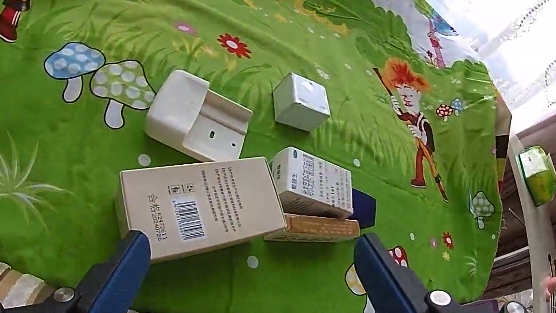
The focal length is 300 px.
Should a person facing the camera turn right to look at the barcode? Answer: Yes
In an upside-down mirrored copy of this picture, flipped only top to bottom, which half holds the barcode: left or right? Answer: Left
